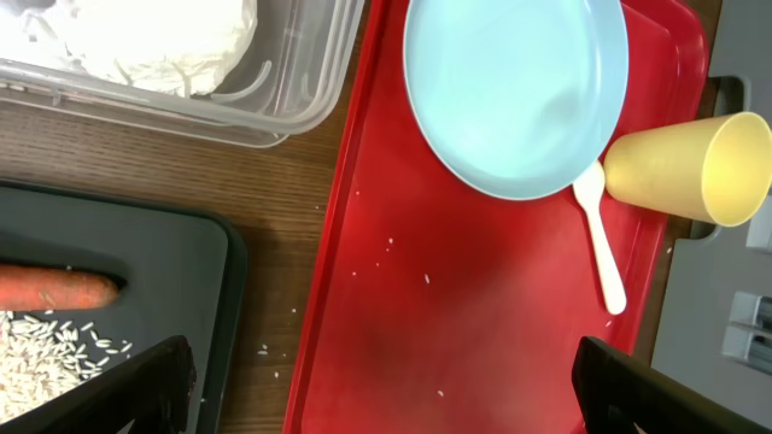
[request] Need to move the gripper away from the plate at x=513, y=89 — which way sideways should it go?
[reply] left
[request] which way do i move the gripper sideways to line up with the red tray at x=484, y=315?
[reply] right
[request] Which vertical direction in the image leads the gripper away from the plate at x=513, y=89?
[reply] down
[request] fingertips past the red tray at x=484, y=315 after moving the gripper 8.9 centimetres forward?
[reply] nope
[request] Toward the plate at x=513, y=89, does the red tray at x=484, y=315 need to move up or down in the image?
[reply] up
